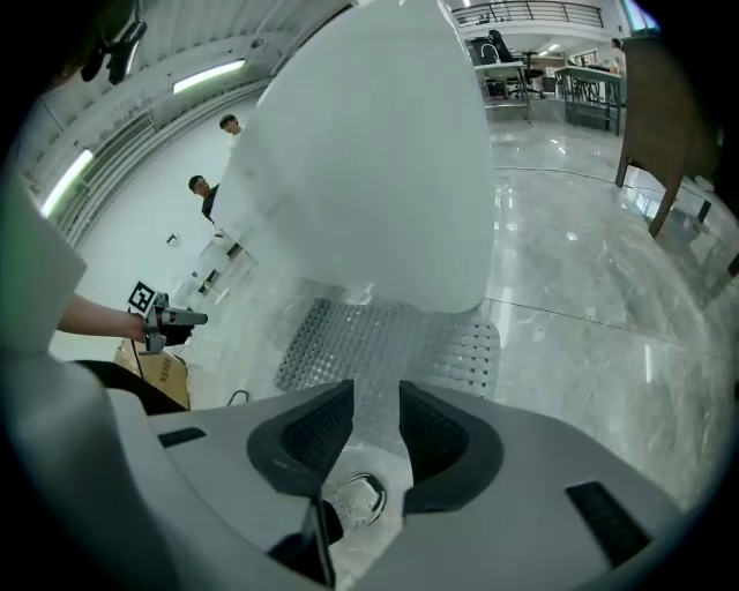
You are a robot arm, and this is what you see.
Q: Work out whether the surface at column 440, row 240 or the surface at column 398, row 324 is the more distant one.
[A] the surface at column 398, row 324
[B] the surface at column 440, row 240
A: [A]
Q: Work out whether the surface at column 487, row 324 or the surface at column 433, row 262 is the more distant one.
[A] the surface at column 487, row 324
[B] the surface at column 433, row 262
A: [A]
Q: Work out whether the surface at column 326, row 241 or the surface at column 314, row 184 is the more distant one.
[A] the surface at column 326, row 241
[B] the surface at column 314, row 184
A: [A]
Q: In three-dimensional space, how far apart are the surface at column 487, row 324 and the surface at column 440, row 240?
[A] 6.5 cm
[B] 16.3 cm
[C] 10.3 cm
[D] 26.0 cm
A: [D]
Q: Estimate the true distance between the surface at column 445, row 171 and the surface at column 433, row 262.
[A] 34.3 cm
[B] 17.3 cm
A: [B]
Q: The surface at column 445, row 171 is how far from the camera?
[A] 18.0 cm
[B] 29.9 cm
[C] 49.6 cm
A: [A]
Q: What is the direct line distance between the surface at column 314, row 184 and the surface at column 398, row 324?
[A] 40.7 cm
[B] 68.8 cm
A: [A]
